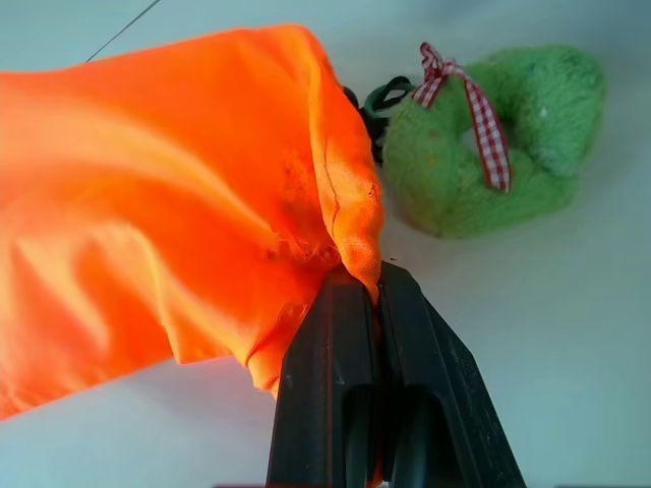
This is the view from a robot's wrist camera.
<question>Quick one: depth of point <47, 285>?
(a) 5 inches
(b) 3 inches</question>
<answer>a</answer>
<question>From the camera's point of view, is point <487, 429> more than 1 inch away?
(a) Yes
(b) No</question>
<answer>a</answer>
<question>In this picture, how far from the camera is point <145, 313>?
(a) 2 inches
(b) 5 inches
(c) 11 inches</question>
<answer>b</answer>
<question>From where this photo was taken, how far away is point <20, 390>?
(a) 3 inches
(b) 5 inches
(c) 10 inches</question>
<answer>b</answer>
<question>Camera distance of point <378, 218>?
(a) 6 inches
(b) 3 inches</question>
<answer>b</answer>
<question>Depth to point <422, 317>, please.
(a) 2 inches
(b) 3 inches</question>
<answer>b</answer>
<question>Distance of point <432, 230> from the lens?
(a) 12 inches
(b) 6 inches</question>
<answer>b</answer>
